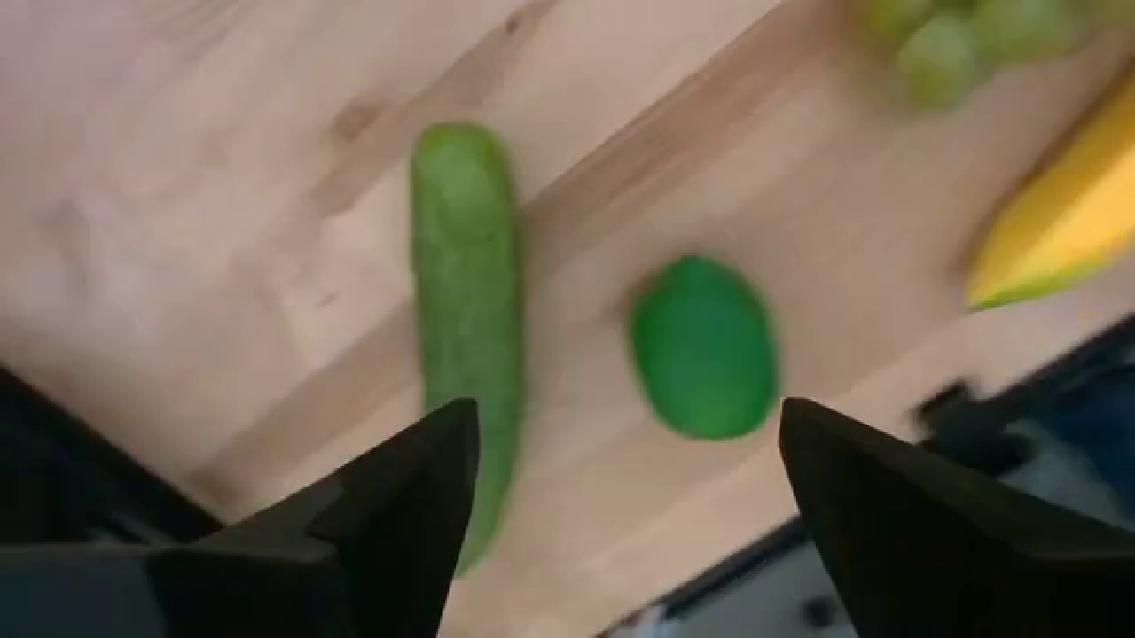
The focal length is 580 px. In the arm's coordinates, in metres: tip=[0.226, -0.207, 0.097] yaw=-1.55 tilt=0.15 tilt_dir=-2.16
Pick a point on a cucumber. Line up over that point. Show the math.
Cucumber: at (470, 319)
Going straight down, the gripper lands at: (567, 260)
Offset right in the image ≈ -0.032 m
Offset up in the image ≈ -0.005 m
Image right, in the arm's axes = (cos(yaw), sin(yaw)) = (cos(-1.55), sin(-1.55)) = (0.021, -1.000)
Image up, in the arm's axes = (-sin(yaw), cos(yaw)) = (1.000, 0.021)
Move = offset right * image right + offset up * image up = -0.032 * (0.021, -1.000) + (-0.005) * (1.000, 0.021) = (-0.006, 0.032) m
Goal = tip + move = (0.226, -0.207) + (-0.006, 0.032) = (0.220, -0.175) m
Length of the move = sqrt((-0.006)^2 + 0.032^2) = 0.033 m
Lined up to begin with (within 0.02 m)? 0.033 >= 0.02, so no
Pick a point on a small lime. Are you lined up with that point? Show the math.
Small lime: at (704, 346)
Going straight down, the gripper lands at: (567, 260)
Offset right in the image ≈ 0.037 m
Offset up in the image ≈ -0.015 m
Image right, in the arm's axes = (cos(yaw), sin(yaw)) = (cos(-1.55), sin(-1.55)) = (0.021, -1.000)
Image up, in the arm's axes = (-sin(yaw), cos(yaw)) = (1.000, 0.021)
Move = offset right * image right + offset up * image up = 0.037 * (0.021, -1.000) + (-0.015) * (1.000, 0.021) = (-0.014, -0.037) m
Goal = tip + move = (0.226, -0.207) + (-0.014, -0.037) = (0.212, -0.244) m
Length of the move = sqrt((-0.014)^2 + (-0.037)^2) = 0.040 m
Lined up (within 0.02 m)? 0.040 >= 0.02, so no
